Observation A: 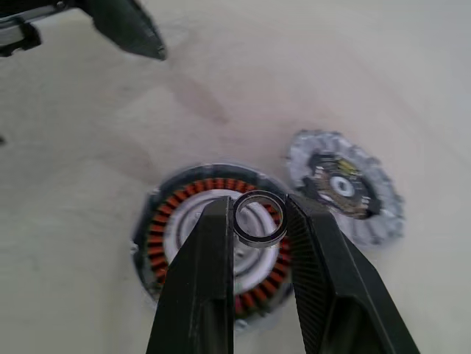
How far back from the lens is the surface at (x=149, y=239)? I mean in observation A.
15.0 cm
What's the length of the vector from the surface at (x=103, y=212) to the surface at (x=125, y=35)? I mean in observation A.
10.1 cm
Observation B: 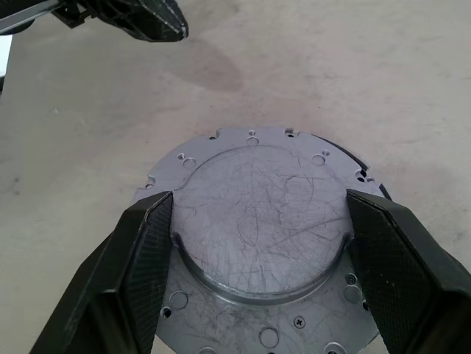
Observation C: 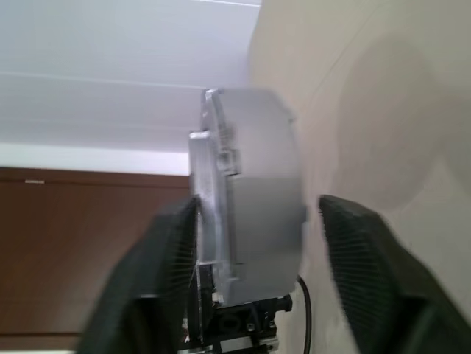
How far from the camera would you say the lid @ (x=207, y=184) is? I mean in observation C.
10.6 cm
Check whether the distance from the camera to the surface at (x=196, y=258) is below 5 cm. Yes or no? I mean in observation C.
No
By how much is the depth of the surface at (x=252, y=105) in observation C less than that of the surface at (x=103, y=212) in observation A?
6.7 cm
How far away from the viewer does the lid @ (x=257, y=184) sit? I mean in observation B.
10.2 cm
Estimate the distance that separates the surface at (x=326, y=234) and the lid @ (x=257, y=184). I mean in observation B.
2.8 cm
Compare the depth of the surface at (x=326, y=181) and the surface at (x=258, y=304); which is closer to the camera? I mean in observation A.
The surface at (x=258, y=304)
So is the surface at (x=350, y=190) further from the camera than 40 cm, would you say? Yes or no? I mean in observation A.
No
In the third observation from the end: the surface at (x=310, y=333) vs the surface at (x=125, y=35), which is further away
The surface at (x=125, y=35)
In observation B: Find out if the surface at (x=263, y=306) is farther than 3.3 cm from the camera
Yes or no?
Yes
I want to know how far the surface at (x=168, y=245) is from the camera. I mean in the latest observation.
7.1 cm
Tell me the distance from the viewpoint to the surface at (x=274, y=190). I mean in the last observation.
9.3 cm
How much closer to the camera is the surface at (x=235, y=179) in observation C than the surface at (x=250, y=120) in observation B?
7.9 cm
